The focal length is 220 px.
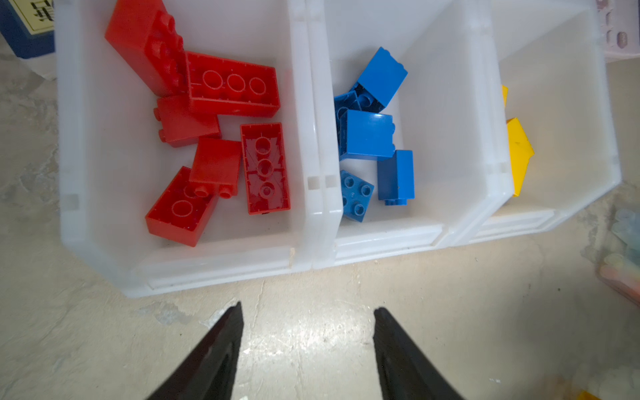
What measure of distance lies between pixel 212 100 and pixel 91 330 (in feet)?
0.582

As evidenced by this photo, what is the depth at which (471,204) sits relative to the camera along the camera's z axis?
6.18 inches

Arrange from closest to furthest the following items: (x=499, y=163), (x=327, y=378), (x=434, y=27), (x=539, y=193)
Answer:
1. (x=499, y=163)
2. (x=434, y=27)
3. (x=327, y=378)
4. (x=539, y=193)

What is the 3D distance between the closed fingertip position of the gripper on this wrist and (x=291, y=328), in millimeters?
112

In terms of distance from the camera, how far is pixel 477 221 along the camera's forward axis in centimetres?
16.4

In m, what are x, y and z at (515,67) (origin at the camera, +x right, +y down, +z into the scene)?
(0.212, -0.121, 0.231)

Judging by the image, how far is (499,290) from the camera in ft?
0.771

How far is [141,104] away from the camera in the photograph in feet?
0.495

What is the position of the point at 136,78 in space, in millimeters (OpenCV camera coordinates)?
(-111, -69, 144)

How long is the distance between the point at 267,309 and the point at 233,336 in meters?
0.110

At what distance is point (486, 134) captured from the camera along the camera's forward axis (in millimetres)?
149

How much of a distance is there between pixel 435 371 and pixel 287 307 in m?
0.147

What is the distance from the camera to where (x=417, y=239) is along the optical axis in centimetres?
17.4

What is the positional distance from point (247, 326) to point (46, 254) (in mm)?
150

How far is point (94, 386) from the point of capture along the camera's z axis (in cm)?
15.9

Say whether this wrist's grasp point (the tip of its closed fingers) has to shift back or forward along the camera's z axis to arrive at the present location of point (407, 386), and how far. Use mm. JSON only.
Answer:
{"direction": "back", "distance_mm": 30}

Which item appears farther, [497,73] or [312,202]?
[497,73]

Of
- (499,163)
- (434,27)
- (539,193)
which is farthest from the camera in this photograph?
(539,193)

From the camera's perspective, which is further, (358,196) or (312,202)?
(358,196)

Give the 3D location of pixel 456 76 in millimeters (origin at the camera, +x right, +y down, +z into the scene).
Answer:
(106, -79, 161)

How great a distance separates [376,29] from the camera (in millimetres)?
179

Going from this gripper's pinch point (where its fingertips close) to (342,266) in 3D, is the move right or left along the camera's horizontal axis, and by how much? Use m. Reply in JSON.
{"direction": "right", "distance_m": 0.030}

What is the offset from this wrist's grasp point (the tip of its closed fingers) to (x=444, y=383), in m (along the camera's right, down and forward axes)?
(0.036, -0.005, -0.036)

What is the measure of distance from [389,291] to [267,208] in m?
0.137

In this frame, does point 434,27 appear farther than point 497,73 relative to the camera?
Yes

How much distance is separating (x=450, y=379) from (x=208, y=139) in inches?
11.87

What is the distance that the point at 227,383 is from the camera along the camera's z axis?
0.081 metres
